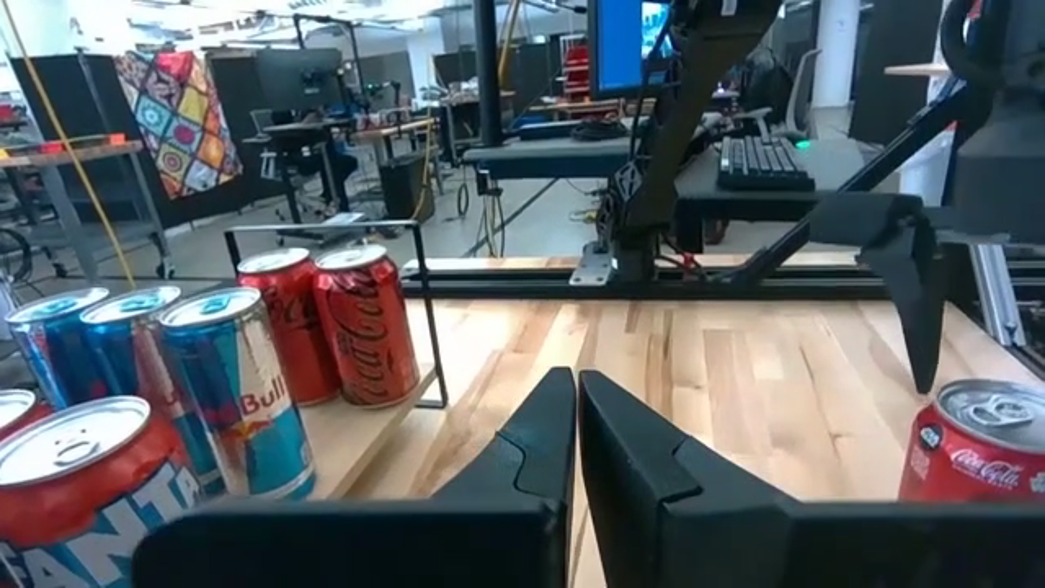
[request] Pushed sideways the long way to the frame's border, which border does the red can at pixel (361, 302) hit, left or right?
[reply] right
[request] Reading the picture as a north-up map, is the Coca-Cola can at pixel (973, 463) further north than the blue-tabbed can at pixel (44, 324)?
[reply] no
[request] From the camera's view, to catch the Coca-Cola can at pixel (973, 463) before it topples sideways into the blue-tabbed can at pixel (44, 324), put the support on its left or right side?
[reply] left
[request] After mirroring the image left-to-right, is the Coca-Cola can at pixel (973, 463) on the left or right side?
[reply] left
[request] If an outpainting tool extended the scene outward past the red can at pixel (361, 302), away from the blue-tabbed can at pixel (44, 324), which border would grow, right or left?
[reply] right
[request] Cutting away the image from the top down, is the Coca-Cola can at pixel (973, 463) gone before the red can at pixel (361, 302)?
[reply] no
